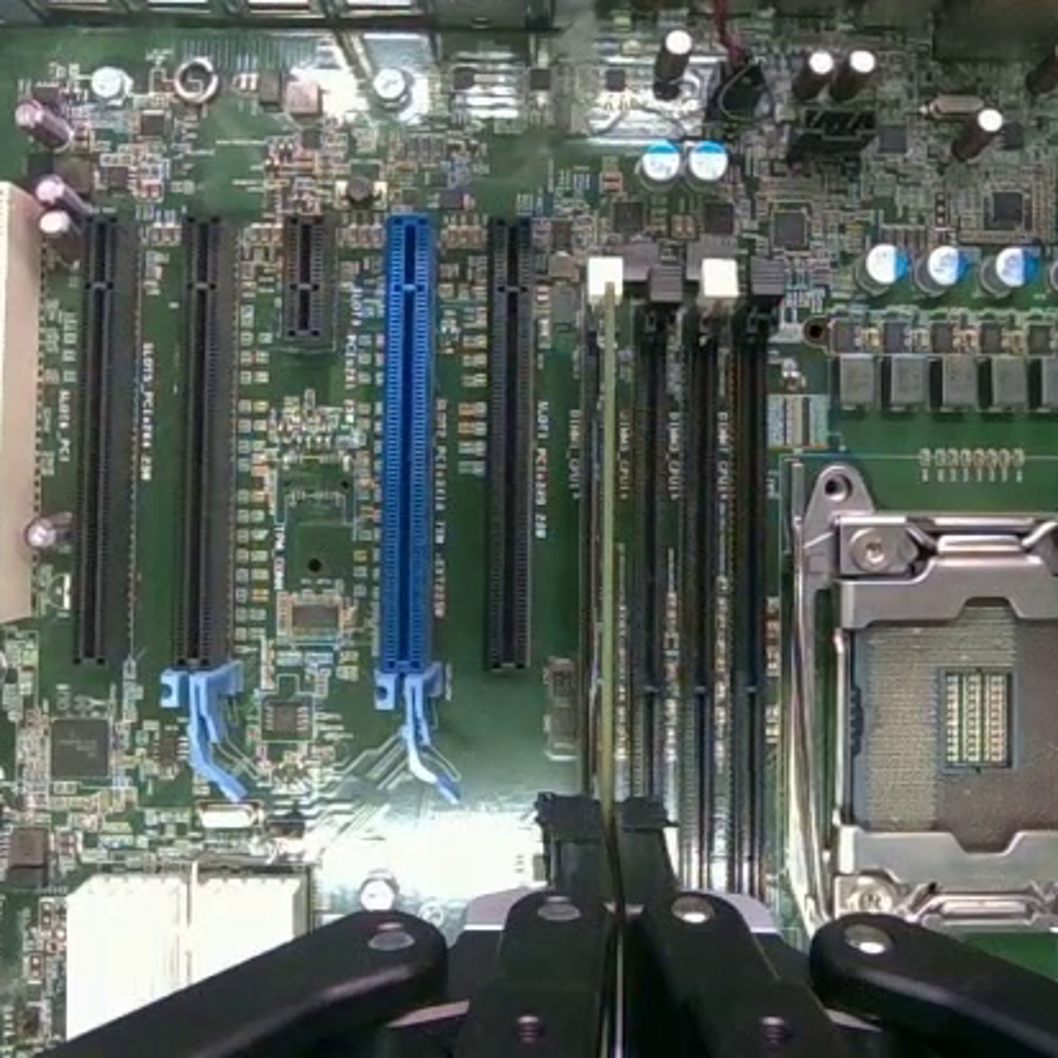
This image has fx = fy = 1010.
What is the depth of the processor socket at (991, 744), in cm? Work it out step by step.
Physical span ≈ 8.3 cm
Edge pixels: (988, 926), (996, 516)
Span in pixels = √((996 − 988)² + (926 − 516)²) = 410 px
Depth = focal length × physical span / span in pixels = 1010 × 8.3 / 410 = 20.4 cm
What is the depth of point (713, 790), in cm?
20.4
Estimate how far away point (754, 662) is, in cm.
20.6
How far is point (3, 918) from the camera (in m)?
0.203
